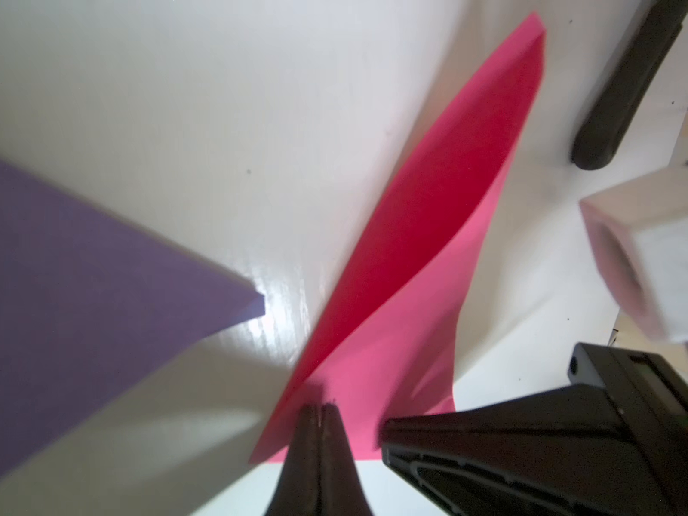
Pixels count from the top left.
- Can you measure the spot at pixel (239,36) to the purple sheet at (41,268)? [m] Just the number.
= 0.05
- Find the distance between the spot at pixel (239,36) and the camera. [m] Just the number.
= 0.05
- Need depth of the purple sheet at (41,268) from the camera. [m] Just the number.
= 0.04
- Camera-to-spot at pixel (270,262) range? [m] Just the number.
= 0.07
- Which one is closer up, the spot at pixel (470,342) or the spot at pixel (298,173)?
= spot at pixel (298,173)
- Let me know the depth of the spot at pixel (243,291). [m] Just the number.
= 0.07
- What is the depth value of the spot at pixel (463,375)? [m] Just the number.
= 0.17
- What's the camera depth reading for the spot at pixel (410,86)? [m] Just the number.
= 0.08
